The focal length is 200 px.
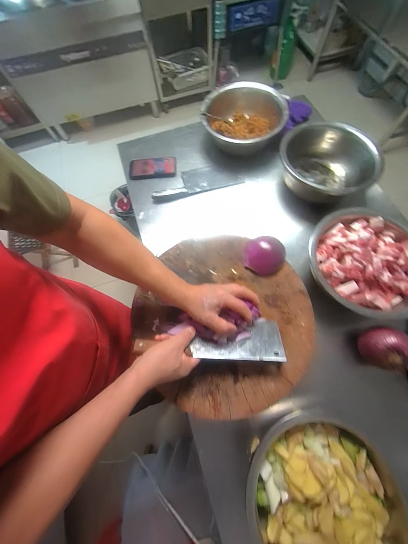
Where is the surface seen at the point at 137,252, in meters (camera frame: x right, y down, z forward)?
(-0.123, -0.037, 0.375)

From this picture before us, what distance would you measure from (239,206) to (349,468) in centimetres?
70.9

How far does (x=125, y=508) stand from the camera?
29.49 inches

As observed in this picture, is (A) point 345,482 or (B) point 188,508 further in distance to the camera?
(B) point 188,508

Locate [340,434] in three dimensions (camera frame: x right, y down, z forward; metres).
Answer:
(0.279, 0.334, 0.417)

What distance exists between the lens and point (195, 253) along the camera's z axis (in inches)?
21.17

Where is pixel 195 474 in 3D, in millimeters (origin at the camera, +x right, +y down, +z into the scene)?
(-31, 790, 793)

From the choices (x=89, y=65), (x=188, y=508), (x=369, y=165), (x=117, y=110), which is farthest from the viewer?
(x=117, y=110)

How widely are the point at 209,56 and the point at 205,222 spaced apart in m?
2.051

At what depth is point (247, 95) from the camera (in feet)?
2.441

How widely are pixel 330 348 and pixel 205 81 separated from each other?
244.6 centimetres

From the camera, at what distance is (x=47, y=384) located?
0.253m

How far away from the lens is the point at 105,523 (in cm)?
99.5

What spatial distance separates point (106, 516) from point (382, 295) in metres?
1.568

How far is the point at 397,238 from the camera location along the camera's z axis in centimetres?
53.8

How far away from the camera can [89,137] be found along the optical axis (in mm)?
2010

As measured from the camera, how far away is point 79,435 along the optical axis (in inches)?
10.87

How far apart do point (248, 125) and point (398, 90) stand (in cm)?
214.6

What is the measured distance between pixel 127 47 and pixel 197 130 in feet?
4.507

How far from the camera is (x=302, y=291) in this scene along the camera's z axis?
49.5cm

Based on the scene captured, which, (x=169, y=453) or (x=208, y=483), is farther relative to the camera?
(x=169, y=453)

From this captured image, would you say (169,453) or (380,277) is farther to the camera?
(169,453)

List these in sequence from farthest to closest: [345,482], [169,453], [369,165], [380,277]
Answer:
1. [169,453]
2. [369,165]
3. [380,277]
4. [345,482]
